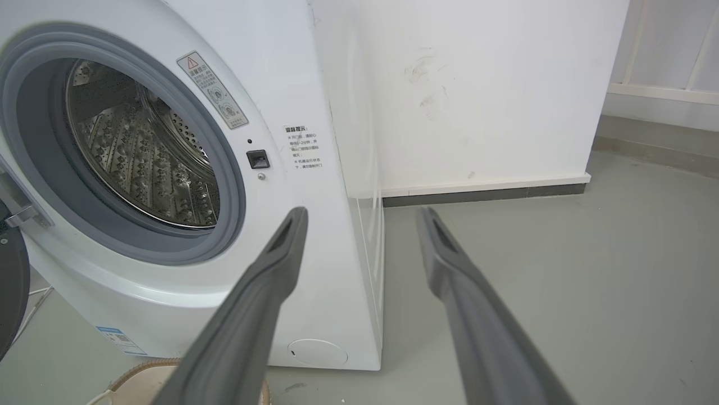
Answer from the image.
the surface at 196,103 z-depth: 30.2 cm.
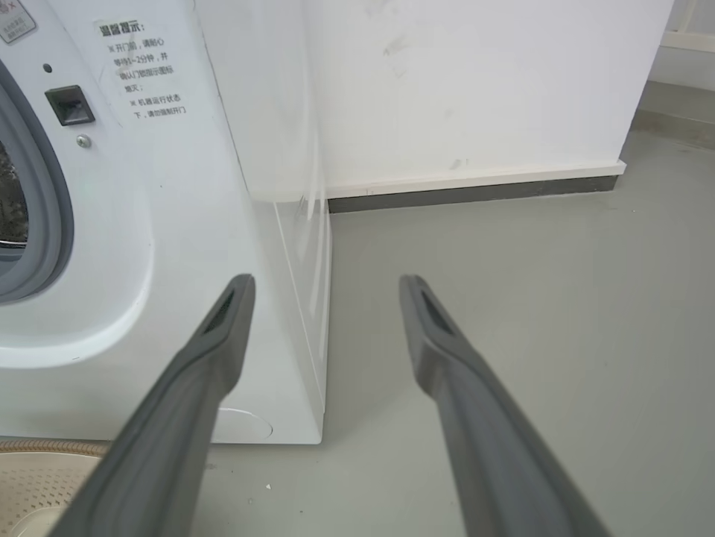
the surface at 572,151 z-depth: 86.0 cm.
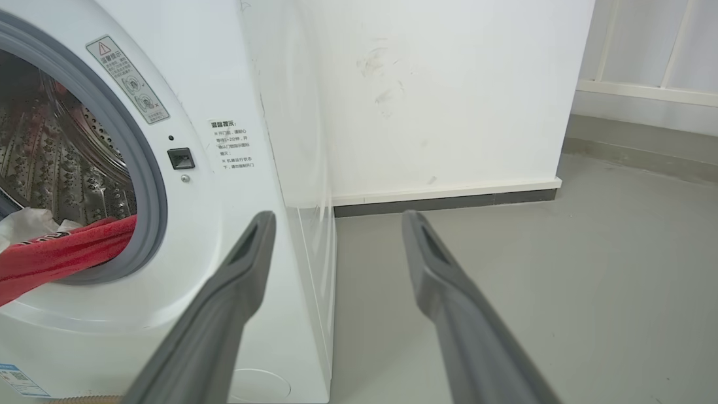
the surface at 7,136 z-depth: 49.1 cm.
